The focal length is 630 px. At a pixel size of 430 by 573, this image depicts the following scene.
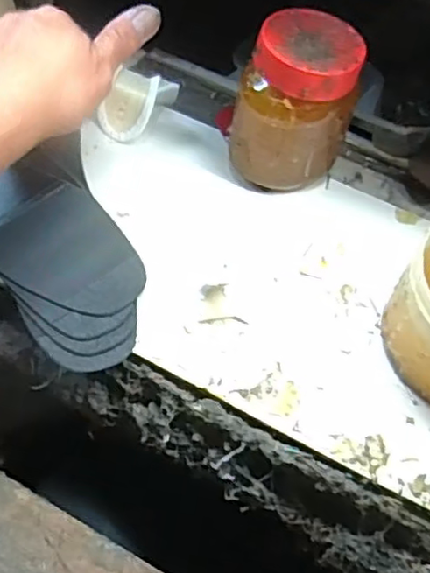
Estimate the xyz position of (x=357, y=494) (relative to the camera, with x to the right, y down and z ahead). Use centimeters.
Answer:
(8.2, 12.0, 37.4)

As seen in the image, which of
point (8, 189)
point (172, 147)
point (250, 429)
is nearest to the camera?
point (250, 429)

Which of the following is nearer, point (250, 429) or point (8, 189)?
point (250, 429)

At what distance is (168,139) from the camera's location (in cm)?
49.4

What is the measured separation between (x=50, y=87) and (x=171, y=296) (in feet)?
0.488

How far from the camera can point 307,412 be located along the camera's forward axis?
38.4 centimetres

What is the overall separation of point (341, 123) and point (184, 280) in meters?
0.151

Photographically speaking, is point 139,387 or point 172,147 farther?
point 172,147

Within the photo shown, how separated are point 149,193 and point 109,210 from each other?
34 mm

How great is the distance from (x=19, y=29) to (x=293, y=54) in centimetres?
16.9

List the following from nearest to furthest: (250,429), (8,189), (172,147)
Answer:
(250,429) → (8,189) → (172,147)

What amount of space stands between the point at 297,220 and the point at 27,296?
19.7 cm

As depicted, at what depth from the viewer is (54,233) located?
0.425 meters

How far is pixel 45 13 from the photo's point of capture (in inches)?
15.03

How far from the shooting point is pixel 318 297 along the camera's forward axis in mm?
425

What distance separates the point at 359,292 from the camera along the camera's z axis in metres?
0.432

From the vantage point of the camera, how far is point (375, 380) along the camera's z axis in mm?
398

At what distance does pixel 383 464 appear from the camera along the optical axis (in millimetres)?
371

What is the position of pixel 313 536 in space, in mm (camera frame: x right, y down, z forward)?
(61, 155, 403)

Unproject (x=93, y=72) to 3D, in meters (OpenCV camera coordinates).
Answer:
(-0.075, -0.132, 0.382)

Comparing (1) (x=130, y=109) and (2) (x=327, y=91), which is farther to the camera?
(1) (x=130, y=109)

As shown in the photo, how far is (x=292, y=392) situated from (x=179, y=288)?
97mm

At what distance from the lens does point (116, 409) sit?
424 mm
